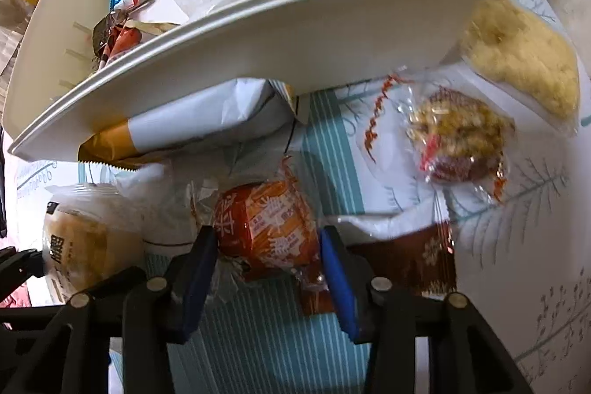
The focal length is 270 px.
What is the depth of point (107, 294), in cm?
11.8
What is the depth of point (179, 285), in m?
0.074
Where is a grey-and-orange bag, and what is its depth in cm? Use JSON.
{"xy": [197, 119], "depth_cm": 11.8}
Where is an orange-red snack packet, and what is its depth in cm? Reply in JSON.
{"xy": [267, 229], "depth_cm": 10.3}
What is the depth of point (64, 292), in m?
0.112
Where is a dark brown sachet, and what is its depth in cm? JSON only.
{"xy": [413, 255], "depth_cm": 10.6}
